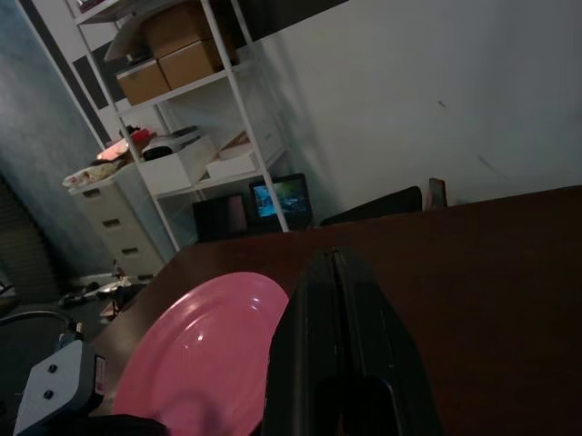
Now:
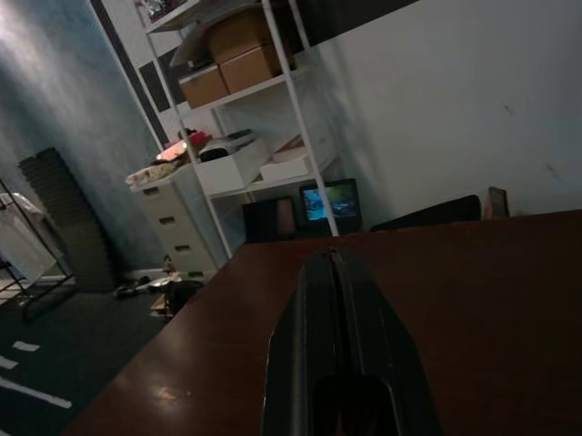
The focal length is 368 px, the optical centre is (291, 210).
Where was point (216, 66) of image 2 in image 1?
[155, 61]
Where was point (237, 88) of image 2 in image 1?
[179, 84]
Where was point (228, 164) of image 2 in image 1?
[173, 163]
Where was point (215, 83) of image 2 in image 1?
[154, 78]
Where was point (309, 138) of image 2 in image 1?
[254, 134]
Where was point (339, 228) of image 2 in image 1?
[289, 223]
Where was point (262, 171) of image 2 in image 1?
[208, 168]
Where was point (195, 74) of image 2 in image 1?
[133, 68]
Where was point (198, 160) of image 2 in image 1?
[141, 159]
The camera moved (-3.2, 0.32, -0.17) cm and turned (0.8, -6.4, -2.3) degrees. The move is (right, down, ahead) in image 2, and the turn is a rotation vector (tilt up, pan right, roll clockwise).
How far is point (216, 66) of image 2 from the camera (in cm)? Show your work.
Same point in image 1: (155, 61)
Lens distortion: small
Corrected for the turn = (155, 61) rotated by (-0.8, 6.4, 2.3) degrees = (206, 67)
Parallax in x = 206 − 216 = -10 px
Pixels from centre = 206 − 291 = -85 px
Depth = (focal length × move right − pixels from centre × move ahead) ÷ parallax = (368 × (-3.2) − (-85) × (-0.17)) ÷ (-10) = (-1177.6 − 14.45) ÷ (-10) = -1192.05 ÷ (-10) = 119.2 cm
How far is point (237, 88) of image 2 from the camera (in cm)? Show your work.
Same point in image 1: (179, 84)
Lens distortion: small
Corrected for the turn = (179, 84) rotated by (-0.8, 6.4, 2.3) degrees = (228, 89)
Parallax in x = 228 − 237 = -9 px, too small to triangulate
Depth by eye ≈ 118.5 cm
